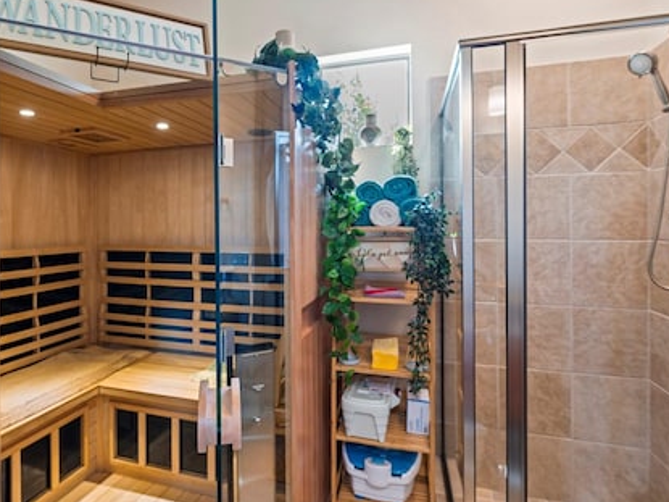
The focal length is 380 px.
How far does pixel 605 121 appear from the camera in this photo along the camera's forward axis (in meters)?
1.83

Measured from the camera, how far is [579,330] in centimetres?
193

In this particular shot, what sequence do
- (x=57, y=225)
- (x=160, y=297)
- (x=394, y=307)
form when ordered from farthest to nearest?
(x=394, y=307)
(x=160, y=297)
(x=57, y=225)

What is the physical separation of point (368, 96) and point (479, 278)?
1.07 metres

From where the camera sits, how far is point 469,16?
191 cm

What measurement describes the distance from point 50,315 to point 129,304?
0.31 metres

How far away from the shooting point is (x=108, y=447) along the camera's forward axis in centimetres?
163

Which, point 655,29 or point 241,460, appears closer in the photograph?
point 241,460

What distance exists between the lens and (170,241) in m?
1.71

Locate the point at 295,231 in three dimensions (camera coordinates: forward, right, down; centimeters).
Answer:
(137, -15, -8)

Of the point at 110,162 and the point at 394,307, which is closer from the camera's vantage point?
the point at 110,162

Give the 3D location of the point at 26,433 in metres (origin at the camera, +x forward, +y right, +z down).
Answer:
(1.36, -1.18, 0.69)

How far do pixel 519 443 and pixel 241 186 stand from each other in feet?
4.04

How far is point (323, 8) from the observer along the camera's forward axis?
2015mm

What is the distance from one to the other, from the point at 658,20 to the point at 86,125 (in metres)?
2.00

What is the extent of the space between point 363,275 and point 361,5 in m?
1.42

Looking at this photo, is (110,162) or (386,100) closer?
(110,162)

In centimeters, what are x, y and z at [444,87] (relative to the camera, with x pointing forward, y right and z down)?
(194, 52, -81)

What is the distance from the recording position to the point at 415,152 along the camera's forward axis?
1996mm

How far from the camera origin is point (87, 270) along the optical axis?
156 centimetres

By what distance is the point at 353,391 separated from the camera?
1.80m

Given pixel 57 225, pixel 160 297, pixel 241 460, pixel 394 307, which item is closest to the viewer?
pixel 241 460

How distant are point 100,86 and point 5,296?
0.84 m
